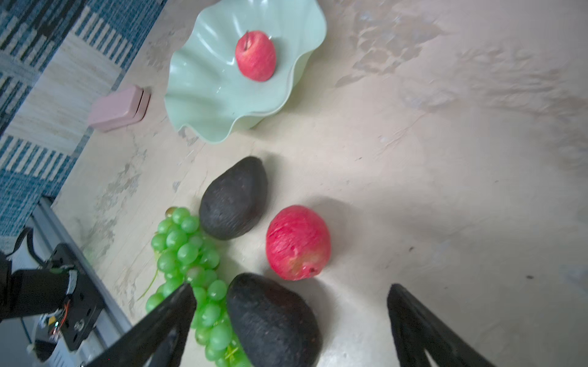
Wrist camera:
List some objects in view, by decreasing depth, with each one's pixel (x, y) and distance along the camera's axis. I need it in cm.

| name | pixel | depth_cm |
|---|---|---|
| pink box | [128, 106] | 39.9 |
| light green bowl | [207, 93] | 31.7 |
| red apple | [255, 55] | 25.9 |
| dark avocado | [235, 202] | 20.1 |
| green grape bunch | [184, 253] | 20.1 |
| red apple | [298, 247] | 15.8 |
| dark avocado | [274, 326] | 15.1 |

